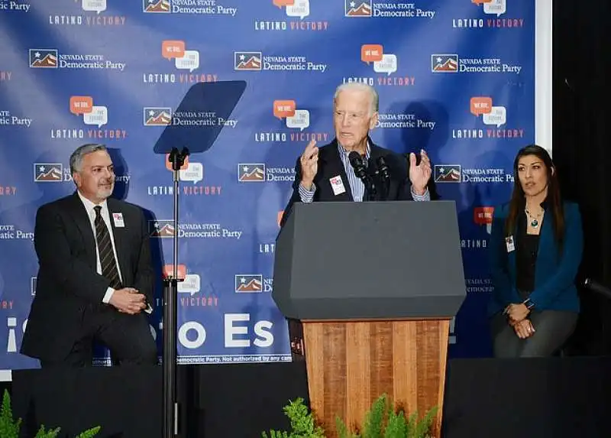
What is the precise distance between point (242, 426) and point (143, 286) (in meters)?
3.26

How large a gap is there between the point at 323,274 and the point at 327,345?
216mm

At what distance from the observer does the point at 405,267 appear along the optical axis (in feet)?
16.6

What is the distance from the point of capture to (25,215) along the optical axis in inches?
366

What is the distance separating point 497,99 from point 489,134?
0.19 metres

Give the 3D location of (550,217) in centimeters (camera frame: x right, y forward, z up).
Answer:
(120, 869, 1)

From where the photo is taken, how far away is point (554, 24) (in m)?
9.70

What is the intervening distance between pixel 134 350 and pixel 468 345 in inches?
75.3

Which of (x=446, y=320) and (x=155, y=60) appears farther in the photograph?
(x=155, y=60)

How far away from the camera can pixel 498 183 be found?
9.72 meters

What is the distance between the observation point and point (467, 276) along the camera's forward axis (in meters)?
9.66

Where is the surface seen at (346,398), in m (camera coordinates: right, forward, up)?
(0.12, 5.08, -0.51)

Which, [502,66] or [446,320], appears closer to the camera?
[446,320]

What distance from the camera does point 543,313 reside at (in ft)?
27.8

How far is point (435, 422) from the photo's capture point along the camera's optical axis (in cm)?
523

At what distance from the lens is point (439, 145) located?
9687mm

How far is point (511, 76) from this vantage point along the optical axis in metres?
9.70

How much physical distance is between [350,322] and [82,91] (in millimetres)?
4642

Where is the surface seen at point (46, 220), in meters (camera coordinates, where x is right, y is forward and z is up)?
(-1.29, 8.87, -0.01)

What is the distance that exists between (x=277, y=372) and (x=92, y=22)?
4.16m

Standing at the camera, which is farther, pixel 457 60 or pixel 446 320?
pixel 457 60
